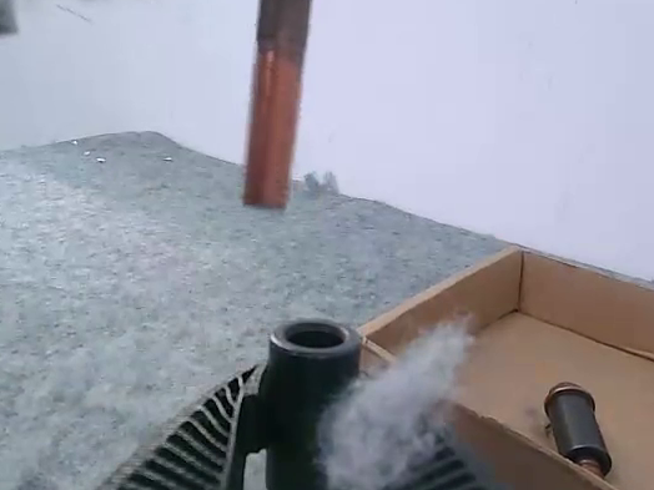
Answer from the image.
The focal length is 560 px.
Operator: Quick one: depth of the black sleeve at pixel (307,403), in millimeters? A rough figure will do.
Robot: Around 112 mm
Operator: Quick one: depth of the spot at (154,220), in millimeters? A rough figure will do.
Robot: Around 442 mm
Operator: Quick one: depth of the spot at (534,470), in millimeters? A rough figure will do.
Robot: Around 174 mm
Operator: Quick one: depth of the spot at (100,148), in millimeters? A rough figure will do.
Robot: Around 617 mm
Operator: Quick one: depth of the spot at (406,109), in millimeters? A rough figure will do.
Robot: Around 468 mm
